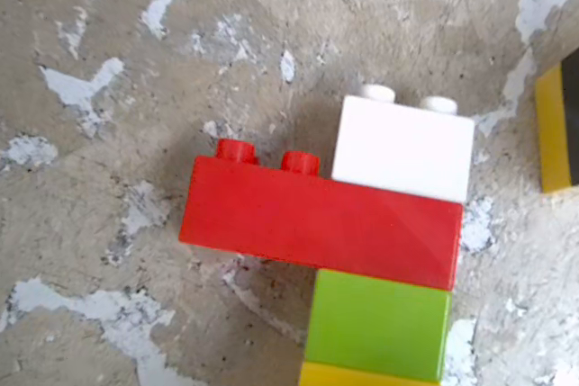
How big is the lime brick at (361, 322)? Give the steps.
Real size ≈ 3.1 cm
Opposite edges: (311, 314), (444, 337)
Apparent size = sqrt((444 - 311)^2 + (337 - 314)^2) = 135 px
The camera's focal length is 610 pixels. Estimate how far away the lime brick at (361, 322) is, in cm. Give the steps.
Depth = focal length * real size / apparent size = 610 * 3.1 / 135 = 14.0 cm
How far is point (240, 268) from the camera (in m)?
0.167
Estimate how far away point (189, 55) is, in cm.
17.3
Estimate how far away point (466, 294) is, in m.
0.171
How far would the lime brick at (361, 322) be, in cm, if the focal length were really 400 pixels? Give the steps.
Depth = focal length * real size / apparent size = 400 * 3.1 / 135 = 9.2 cm
